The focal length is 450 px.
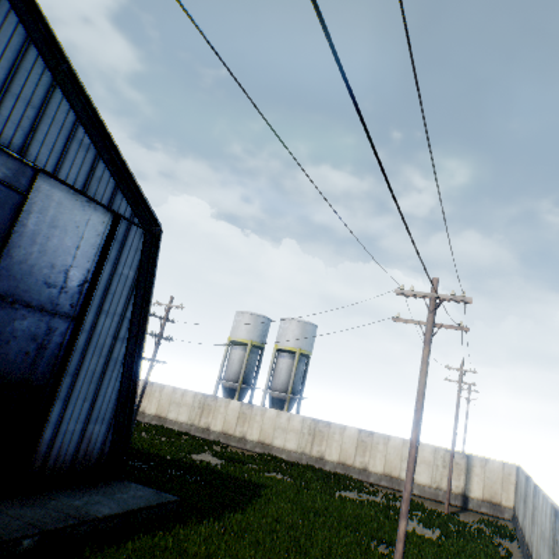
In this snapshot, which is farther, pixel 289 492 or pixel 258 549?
pixel 289 492

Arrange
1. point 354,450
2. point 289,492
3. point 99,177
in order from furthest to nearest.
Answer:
point 354,450 > point 289,492 > point 99,177

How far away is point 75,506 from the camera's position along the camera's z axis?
16.6 meters

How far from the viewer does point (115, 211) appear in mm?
19232

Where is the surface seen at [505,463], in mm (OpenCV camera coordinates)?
(16453, 13283, 31002)

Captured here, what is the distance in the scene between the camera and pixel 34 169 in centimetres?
1599

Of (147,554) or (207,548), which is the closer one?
(147,554)

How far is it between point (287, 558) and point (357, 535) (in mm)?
5607

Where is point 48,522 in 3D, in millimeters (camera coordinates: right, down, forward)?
(-6800, 7255, 14866)

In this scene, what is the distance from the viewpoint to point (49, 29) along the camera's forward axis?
15.6m

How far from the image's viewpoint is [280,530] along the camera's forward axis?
1891cm

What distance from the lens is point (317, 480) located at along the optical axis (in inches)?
1258

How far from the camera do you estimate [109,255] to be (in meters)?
19.4

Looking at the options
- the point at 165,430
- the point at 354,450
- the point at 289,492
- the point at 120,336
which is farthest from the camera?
the point at 165,430

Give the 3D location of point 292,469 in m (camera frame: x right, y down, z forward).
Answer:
(1.12, 13.19, 32.03)

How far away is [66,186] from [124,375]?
842 centimetres

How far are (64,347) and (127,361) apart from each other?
3.36 m

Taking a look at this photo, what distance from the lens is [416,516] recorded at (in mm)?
25786

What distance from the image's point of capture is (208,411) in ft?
138

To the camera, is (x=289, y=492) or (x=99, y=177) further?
(x=289, y=492)

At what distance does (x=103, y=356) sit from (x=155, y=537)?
7.41 m

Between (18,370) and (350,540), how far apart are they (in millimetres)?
14571

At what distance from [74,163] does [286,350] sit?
32975mm
